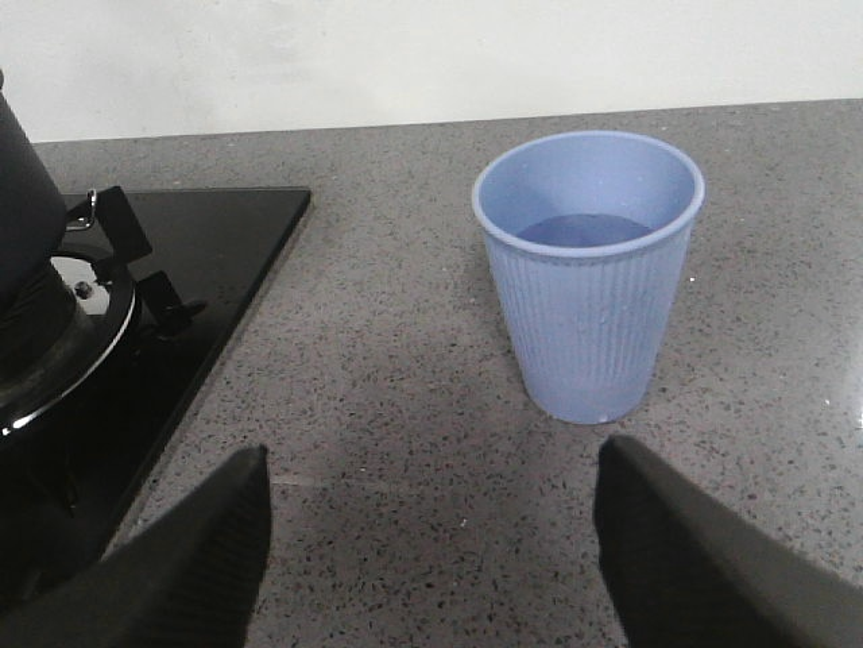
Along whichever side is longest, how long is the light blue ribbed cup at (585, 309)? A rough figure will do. 115 mm
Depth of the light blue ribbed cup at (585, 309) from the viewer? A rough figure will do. 233 mm
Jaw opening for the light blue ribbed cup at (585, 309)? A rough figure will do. 73 mm
